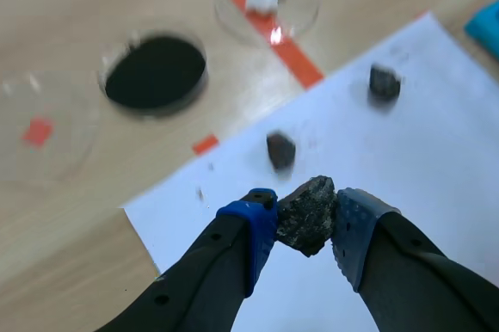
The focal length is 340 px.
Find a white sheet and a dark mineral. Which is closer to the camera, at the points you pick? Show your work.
White sheet: at (444, 143), depth ≈ 25.1 cm
Dark mineral: at (307, 211), depth ≈ 13.7 cm
Comparison: 13.7 < 25.1
Closer: dark mineral
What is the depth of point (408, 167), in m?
0.245
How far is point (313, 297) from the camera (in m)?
0.219
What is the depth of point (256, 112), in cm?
25.9
